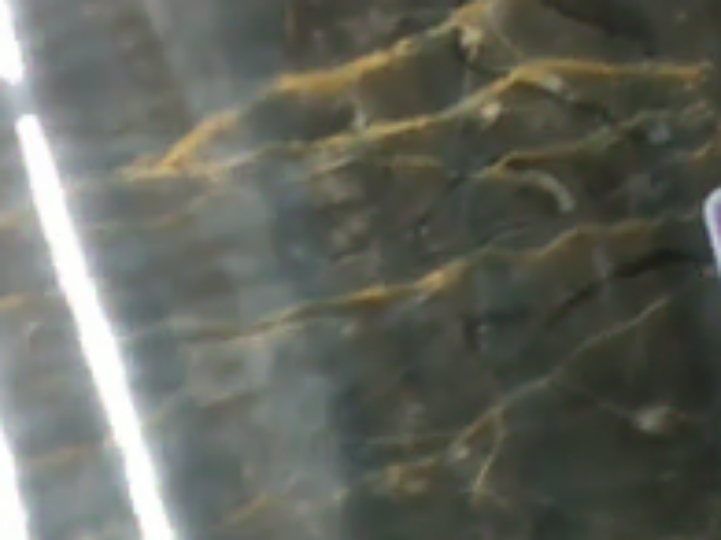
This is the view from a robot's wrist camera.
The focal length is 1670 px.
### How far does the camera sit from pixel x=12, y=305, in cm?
37.9 cm

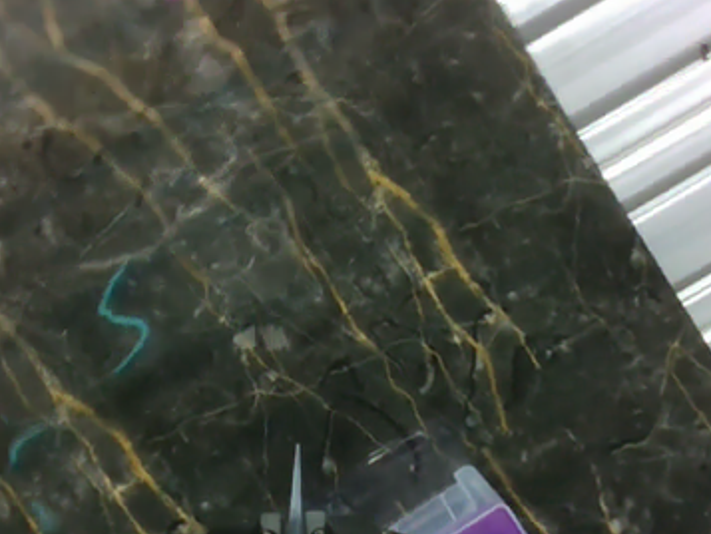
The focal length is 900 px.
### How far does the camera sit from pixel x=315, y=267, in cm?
34.6 cm

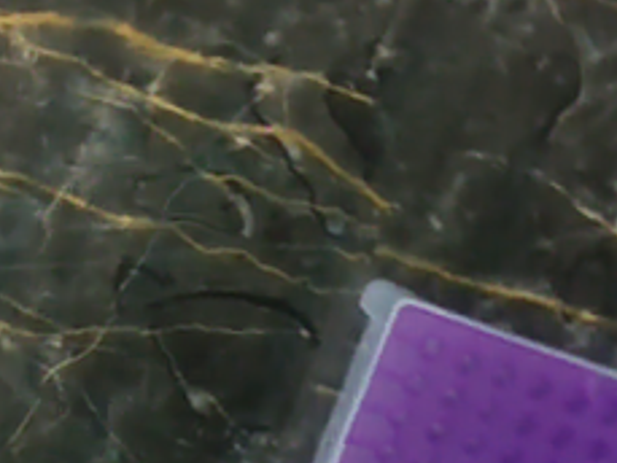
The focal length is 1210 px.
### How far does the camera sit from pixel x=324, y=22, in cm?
32.5 cm

